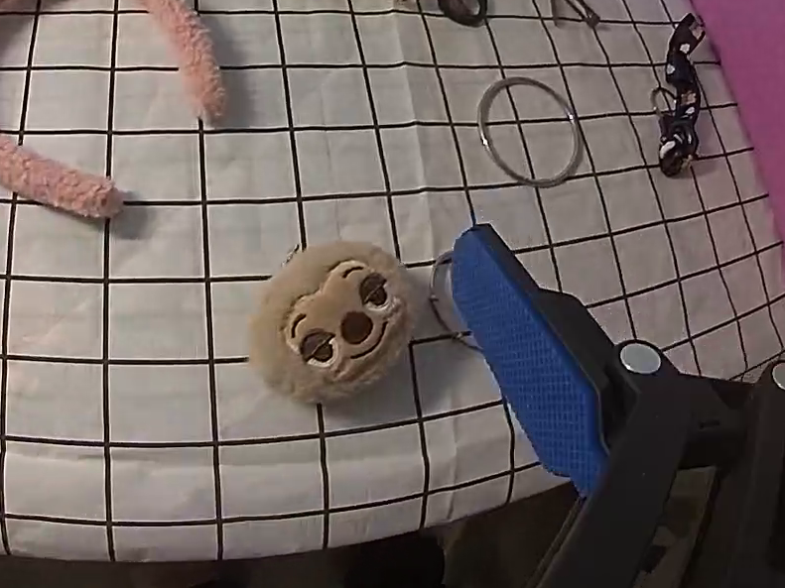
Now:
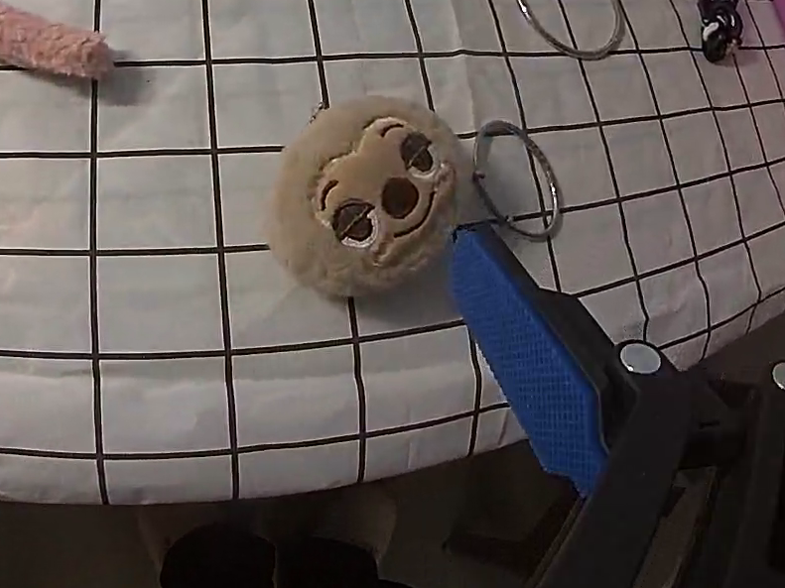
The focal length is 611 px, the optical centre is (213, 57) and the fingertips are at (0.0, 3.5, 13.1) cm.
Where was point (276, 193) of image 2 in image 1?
[255, 322]
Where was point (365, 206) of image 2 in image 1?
[327, 335]
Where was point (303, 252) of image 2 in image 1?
[276, 369]
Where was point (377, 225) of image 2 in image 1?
[337, 349]
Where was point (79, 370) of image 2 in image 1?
[93, 455]
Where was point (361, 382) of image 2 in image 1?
[326, 469]
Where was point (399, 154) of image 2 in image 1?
[357, 292]
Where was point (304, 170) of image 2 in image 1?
[278, 305]
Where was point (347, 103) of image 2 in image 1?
[317, 248]
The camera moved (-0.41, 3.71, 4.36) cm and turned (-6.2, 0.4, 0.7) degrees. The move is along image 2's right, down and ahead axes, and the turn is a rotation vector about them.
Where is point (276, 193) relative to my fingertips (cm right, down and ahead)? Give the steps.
Match in image 1: (255, 322)
Lens distortion: too large to triangulate
Estimated depth: about 19.5 cm
Right of the camera = (x - centre x) * depth / focal length = (276 - 213) * 19.5 / 611 = 2.0 cm
Down from the camera = (y - centre y) * depth / focal length = (193 - 57) * 19.5 / 611 = 4.3 cm
Offset = (right, down, depth) - fingertips = (2.0, 4.3, 19.5) - (0.0, 3.5, 13.1) = (2.0, 0.8, 6.4) cm
Between the fingers? no
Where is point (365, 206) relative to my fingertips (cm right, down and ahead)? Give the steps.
Match in image 1: (327, 335)
Lens distortion: too large to triangulate
Estimated depth: about 18.8 cm
Right of the camera: about 4.9 cm
Down from the camera: about 4.8 cm
Offset = (right, down, depth) - fingertips = (4.9, 4.8, 18.8) - (0.0, 3.5, 13.1) = (4.9, 1.3, 5.7) cm
Between the fingers? no
